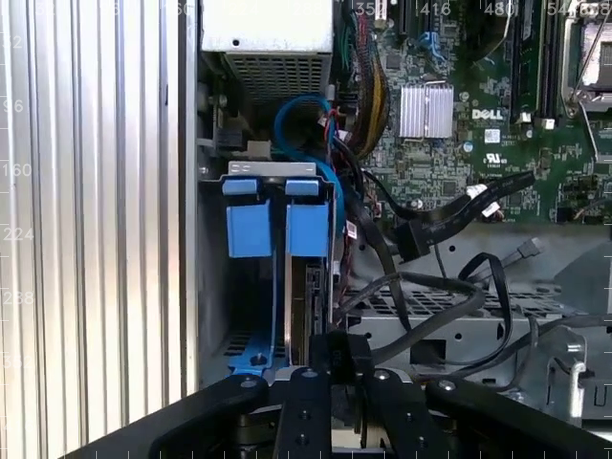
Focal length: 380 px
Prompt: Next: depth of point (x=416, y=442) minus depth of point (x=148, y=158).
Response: Just about -10.5 inches.

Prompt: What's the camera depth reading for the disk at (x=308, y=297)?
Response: 7.9 inches.

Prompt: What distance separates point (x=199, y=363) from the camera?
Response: About 7.5 inches.

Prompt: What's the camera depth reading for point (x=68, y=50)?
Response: Roughly 13.3 inches.

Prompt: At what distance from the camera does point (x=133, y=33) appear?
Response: About 13.4 inches.

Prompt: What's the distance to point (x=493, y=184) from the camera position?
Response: Approximately 12.5 inches.

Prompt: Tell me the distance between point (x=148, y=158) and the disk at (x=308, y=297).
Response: I'd say 9.1 inches.

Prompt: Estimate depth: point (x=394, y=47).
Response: It's about 12.4 inches away.

